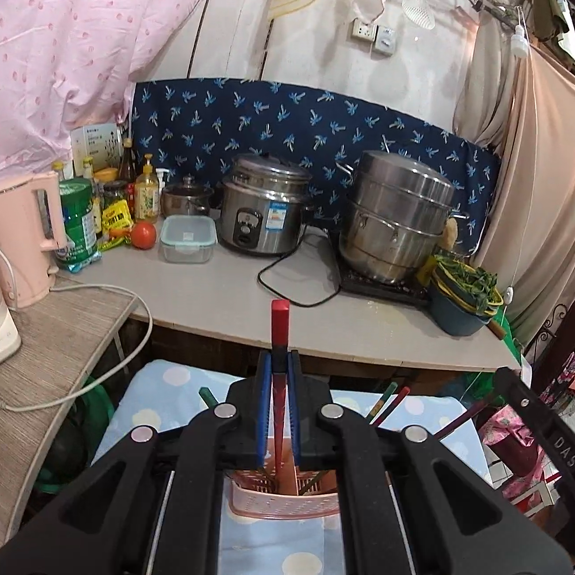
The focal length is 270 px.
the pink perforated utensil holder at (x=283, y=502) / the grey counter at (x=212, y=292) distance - 45.4 cm.
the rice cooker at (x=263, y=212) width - 21.7 cm.
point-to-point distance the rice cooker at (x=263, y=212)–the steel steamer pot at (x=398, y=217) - 32.9 cm.
